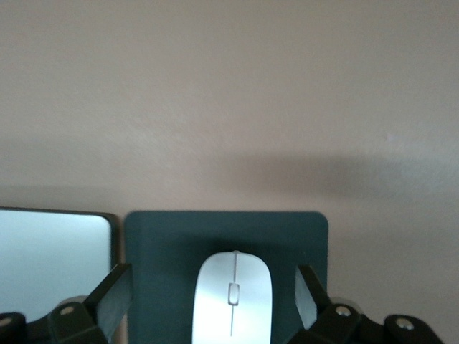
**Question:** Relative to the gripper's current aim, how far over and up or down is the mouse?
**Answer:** Right: 0.011 m; down: 0.029 m.

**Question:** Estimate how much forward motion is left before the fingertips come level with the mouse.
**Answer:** About 0.038 m.

